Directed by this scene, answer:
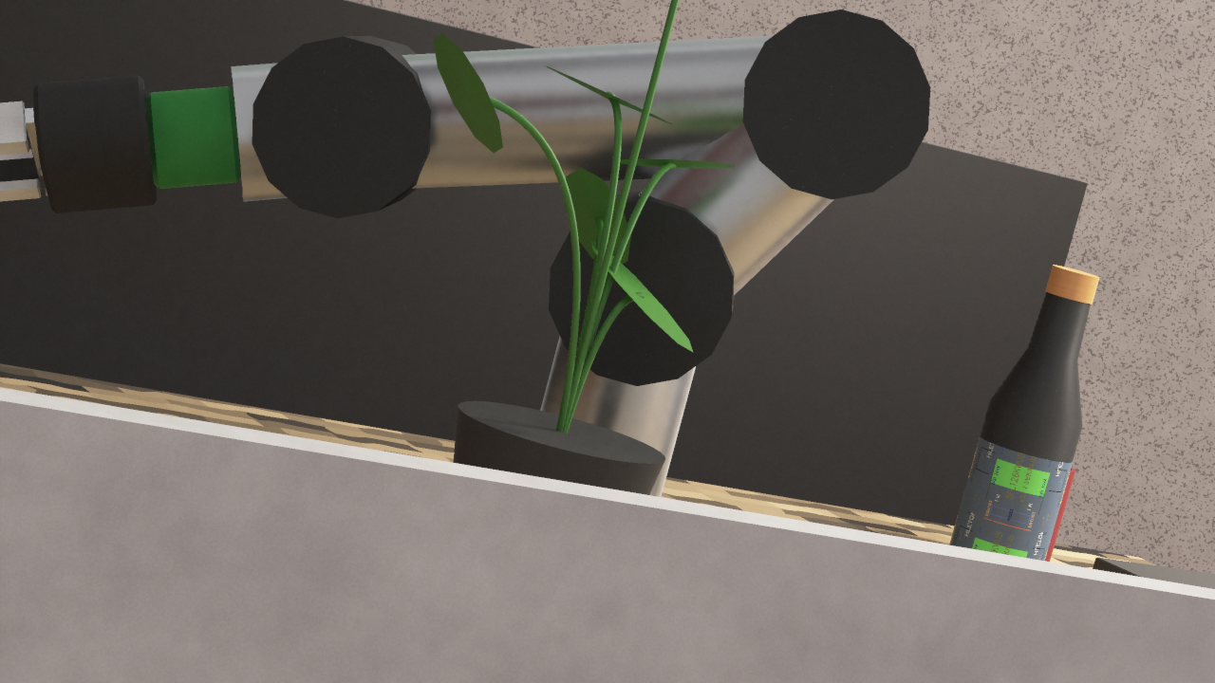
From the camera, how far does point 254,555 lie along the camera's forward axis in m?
0.91

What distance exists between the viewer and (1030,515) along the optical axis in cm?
182.4

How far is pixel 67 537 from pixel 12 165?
91.1 cm

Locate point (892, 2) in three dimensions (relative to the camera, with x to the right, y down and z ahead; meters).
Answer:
(0.533, -0.634, 5.484)

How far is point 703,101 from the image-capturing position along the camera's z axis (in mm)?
1663

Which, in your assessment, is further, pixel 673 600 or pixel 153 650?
pixel 673 600

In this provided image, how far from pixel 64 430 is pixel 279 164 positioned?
84.0 centimetres

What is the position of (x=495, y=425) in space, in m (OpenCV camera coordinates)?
(-0.057, 0.043, 1.491)

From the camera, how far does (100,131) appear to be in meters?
1.68

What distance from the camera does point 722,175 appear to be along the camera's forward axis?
1.66 meters

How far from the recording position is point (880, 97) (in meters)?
1.63

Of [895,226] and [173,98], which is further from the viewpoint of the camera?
[895,226]

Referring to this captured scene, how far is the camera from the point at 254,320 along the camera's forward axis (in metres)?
2.17

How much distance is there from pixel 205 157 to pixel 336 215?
8.7 cm

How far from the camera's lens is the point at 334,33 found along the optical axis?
7.042 ft

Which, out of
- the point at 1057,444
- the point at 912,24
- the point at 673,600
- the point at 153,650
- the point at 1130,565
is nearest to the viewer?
the point at 153,650

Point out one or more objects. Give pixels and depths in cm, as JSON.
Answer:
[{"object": "bottle", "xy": [1030, 432], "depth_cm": 181.7}]

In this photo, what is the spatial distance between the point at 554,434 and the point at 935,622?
0.50 metres
